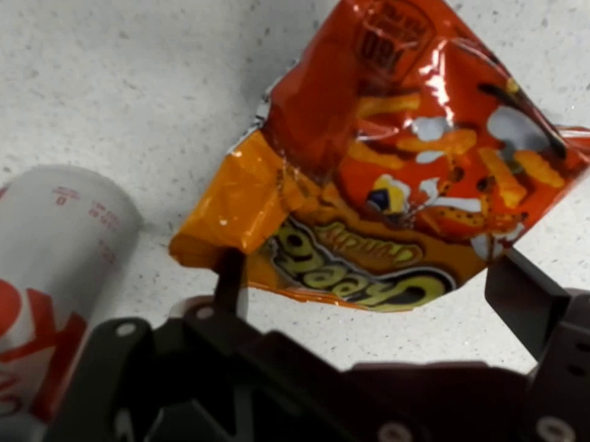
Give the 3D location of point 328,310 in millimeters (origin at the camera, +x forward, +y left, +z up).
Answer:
(228, -17, -46)

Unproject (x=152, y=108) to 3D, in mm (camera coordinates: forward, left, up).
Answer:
(158, 51, 40)

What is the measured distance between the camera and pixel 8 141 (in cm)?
16.2

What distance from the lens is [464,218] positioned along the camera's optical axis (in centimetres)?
12.2

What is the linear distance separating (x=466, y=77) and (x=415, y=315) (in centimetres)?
15.6

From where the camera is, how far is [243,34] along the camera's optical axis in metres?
0.145

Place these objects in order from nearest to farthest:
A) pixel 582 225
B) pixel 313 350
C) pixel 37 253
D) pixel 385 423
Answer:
pixel 385 423 → pixel 37 253 → pixel 582 225 → pixel 313 350

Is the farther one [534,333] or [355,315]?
[355,315]

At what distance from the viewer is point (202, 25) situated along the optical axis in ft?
0.468

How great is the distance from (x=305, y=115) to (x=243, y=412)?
72 mm

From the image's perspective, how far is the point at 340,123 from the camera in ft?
0.366

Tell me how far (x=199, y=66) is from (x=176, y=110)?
0.019 metres

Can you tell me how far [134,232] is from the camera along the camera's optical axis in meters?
0.181

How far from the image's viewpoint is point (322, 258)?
0.135 meters

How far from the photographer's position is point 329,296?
14.7 centimetres

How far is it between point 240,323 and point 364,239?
44mm

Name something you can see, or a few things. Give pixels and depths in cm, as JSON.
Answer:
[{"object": "upright silver Diet Coke can", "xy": [21, 264], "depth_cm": 12.6}]

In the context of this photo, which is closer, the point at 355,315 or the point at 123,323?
the point at 123,323
